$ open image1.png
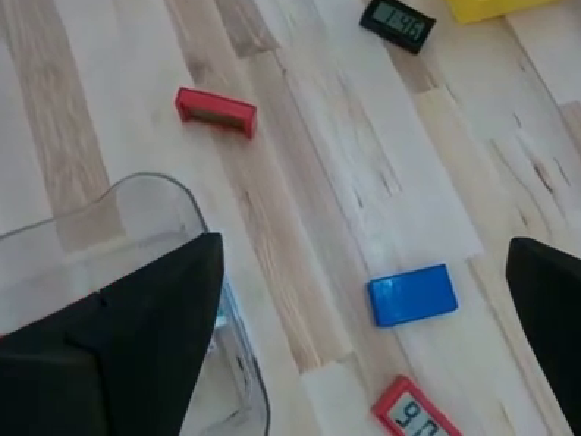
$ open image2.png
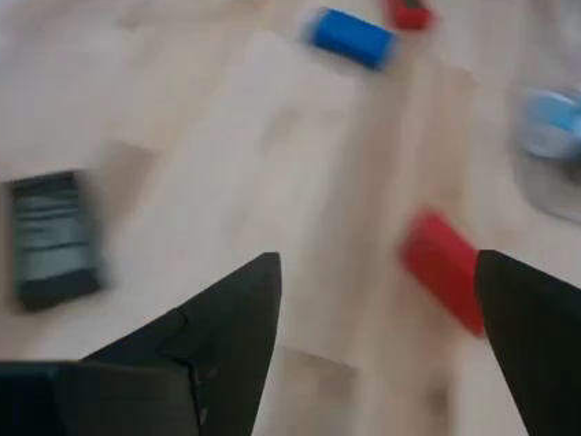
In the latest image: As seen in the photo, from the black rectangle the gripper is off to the right.
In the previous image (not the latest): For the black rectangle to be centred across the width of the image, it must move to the left.
